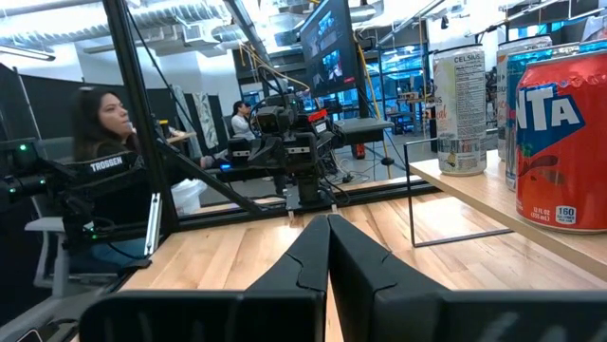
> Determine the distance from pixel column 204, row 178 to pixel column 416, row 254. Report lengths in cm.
Straight line: 50.8 centimetres.
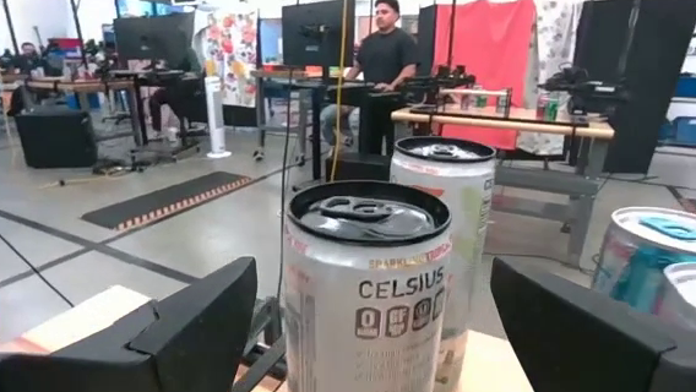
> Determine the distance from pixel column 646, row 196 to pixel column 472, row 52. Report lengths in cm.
Straight line: 201.0 centimetres.
